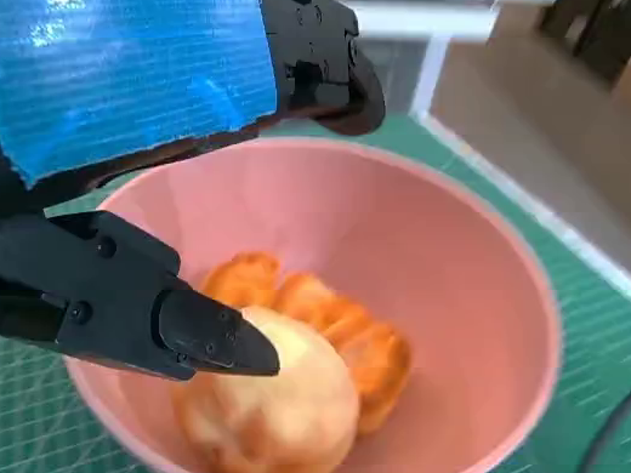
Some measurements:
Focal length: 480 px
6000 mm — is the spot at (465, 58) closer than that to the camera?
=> yes
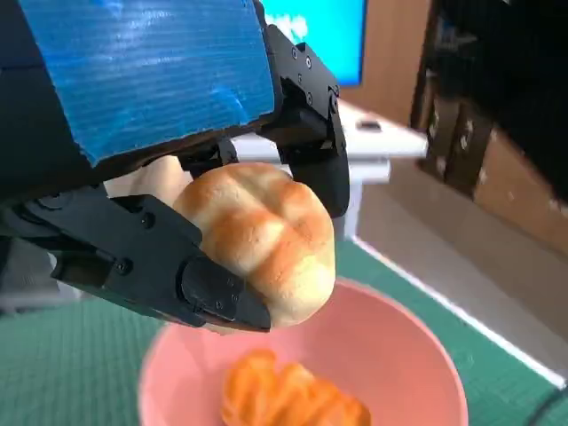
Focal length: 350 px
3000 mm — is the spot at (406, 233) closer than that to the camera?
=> yes
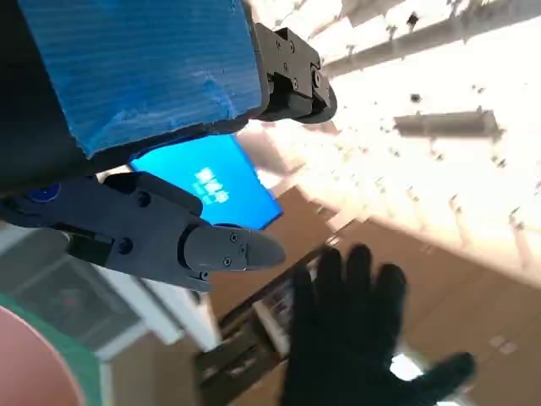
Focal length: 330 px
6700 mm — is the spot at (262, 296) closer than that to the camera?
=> yes
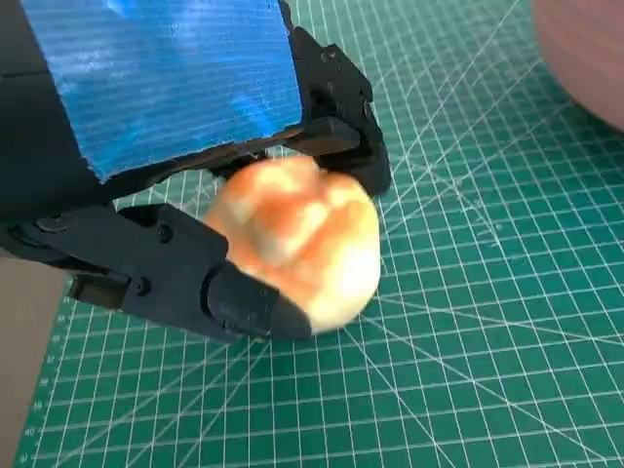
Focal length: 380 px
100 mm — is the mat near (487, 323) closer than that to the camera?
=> no
